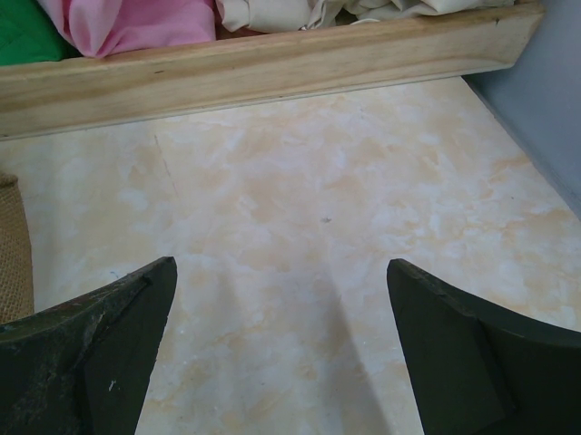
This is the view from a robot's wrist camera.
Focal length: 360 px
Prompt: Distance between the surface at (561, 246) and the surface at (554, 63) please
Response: That's roughly 6.7 in.

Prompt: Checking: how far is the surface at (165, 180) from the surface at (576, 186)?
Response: About 12.8 in.

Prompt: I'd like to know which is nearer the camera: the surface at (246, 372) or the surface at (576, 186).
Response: The nearer one is the surface at (246, 372).

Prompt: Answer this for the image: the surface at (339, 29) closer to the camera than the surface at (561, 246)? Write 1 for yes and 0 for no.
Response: 0

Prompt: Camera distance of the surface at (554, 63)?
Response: That's 11.7 in.

